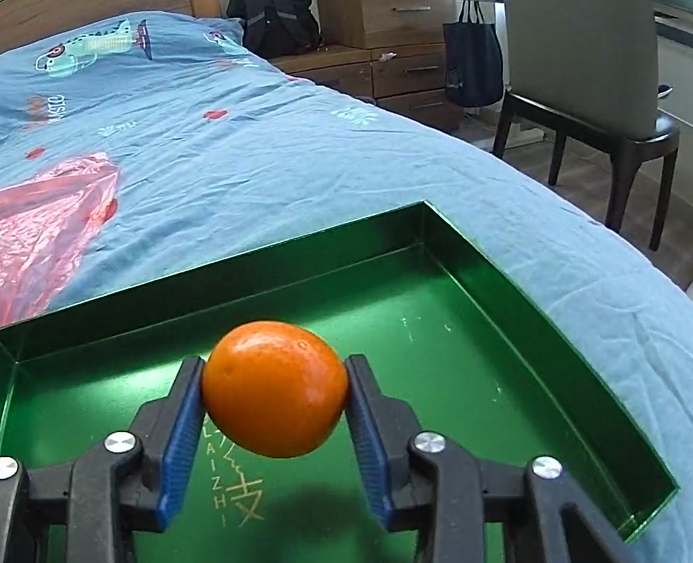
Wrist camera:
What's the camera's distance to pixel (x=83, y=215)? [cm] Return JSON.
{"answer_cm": 33.1}
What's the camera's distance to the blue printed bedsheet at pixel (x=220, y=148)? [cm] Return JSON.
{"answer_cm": 44.5}
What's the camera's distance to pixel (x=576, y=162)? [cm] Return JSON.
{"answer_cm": 149.2}
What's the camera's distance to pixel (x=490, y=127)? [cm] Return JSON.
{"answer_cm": 169.9}
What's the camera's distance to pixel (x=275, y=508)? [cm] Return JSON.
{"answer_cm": 14.7}
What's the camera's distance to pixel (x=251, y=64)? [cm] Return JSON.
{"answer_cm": 99.8}
